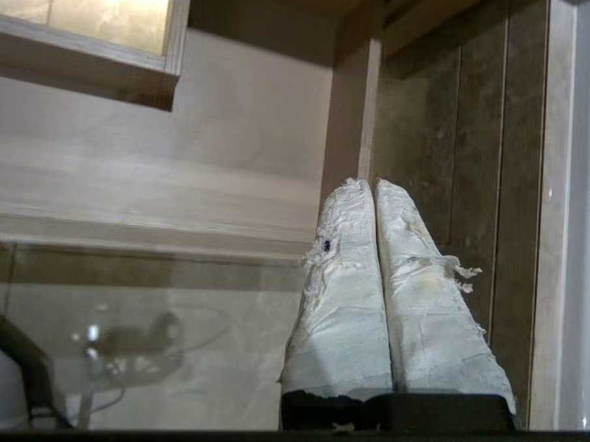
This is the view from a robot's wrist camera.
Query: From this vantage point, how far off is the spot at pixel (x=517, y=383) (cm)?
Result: 45.2cm
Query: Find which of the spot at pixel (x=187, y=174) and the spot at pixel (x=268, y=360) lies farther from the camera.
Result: the spot at pixel (x=268, y=360)
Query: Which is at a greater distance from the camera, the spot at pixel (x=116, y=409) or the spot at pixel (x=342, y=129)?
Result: the spot at pixel (x=116, y=409)
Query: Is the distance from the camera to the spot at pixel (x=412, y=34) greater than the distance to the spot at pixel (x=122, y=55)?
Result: yes
